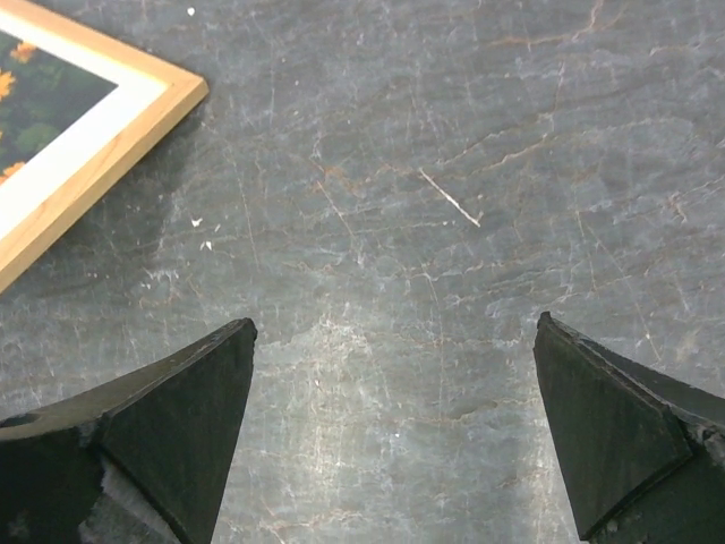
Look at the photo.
Prompt: Which is the more faraway one, pixel (181, 434) or pixel (437, 139)?
A: pixel (437, 139) B: pixel (181, 434)
Response: A

Prompt: Pixel (587, 197) is how far from pixel (176, 178)?
A: 36 cm B: 301 cm C: 73 cm D: 149 cm
Response: A

Prompt: quick q: pixel (587, 197) under 26 cm from the cam?
A: No B: Yes
Response: A

Prompt: What distance separates pixel (694, 117) from the camera?
A: 35 cm B: 234 cm C: 65 cm D: 124 cm
Response: A

Prompt: Can you estimate how far pixel (366, 108) is from pixel (694, 117)?
A: 26 cm B: 12 cm C: 6 cm
Response: A

Prompt: Camera-to-pixel (366, 108) range?
A: 42 cm B: 135 cm C: 62 cm D: 91 cm
Response: A

